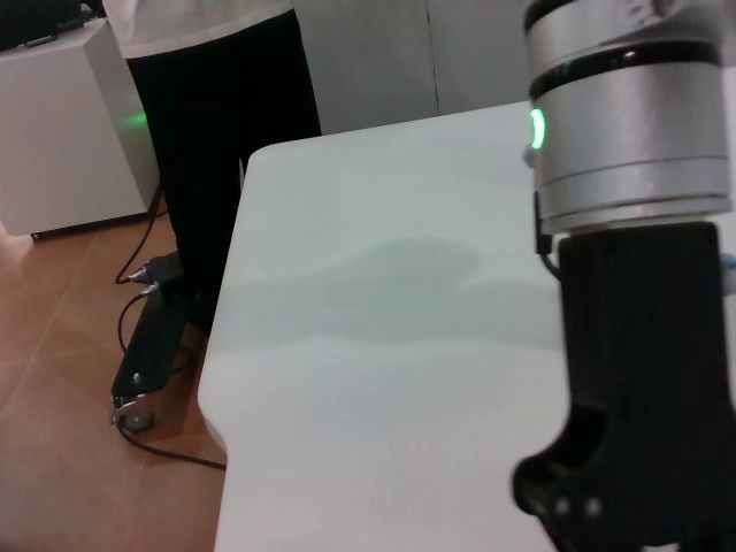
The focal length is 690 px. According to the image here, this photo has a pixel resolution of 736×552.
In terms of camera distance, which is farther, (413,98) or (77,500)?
(413,98)

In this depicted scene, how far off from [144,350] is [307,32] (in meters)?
1.063

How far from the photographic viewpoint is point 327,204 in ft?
1.901

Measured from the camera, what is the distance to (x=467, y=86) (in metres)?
2.172

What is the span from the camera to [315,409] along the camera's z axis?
38.4cm

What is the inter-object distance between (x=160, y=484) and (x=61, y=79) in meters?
1.253

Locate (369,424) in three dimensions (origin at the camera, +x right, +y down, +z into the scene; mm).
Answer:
(-3, 78, 370)

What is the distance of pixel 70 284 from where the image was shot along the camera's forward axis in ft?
6.324

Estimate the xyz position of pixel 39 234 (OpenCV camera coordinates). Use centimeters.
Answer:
(-104.8, -13.8, 219.2)

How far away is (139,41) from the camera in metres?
1.159

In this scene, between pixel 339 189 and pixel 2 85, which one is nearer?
pixel 339 189

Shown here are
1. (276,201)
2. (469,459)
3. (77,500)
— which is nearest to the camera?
(469,459)

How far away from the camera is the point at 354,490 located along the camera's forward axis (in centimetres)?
33.6

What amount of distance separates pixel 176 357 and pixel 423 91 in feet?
3.706

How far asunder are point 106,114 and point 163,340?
87.1 cm

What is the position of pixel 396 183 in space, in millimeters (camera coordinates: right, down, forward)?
(18, -81, 597)

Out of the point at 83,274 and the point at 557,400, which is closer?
the point at 557,400

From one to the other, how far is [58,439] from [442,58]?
1.480 m

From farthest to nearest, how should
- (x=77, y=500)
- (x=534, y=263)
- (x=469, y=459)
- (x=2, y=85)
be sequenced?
(x=2, y=85) > (x=77, y=500) > (x=534, y=263) > (x=469, y=459)

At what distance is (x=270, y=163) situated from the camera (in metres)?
0.661

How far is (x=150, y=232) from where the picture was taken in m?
2.129

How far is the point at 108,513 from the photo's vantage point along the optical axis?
1250 mm

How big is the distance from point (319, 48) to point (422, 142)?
59.68 inches
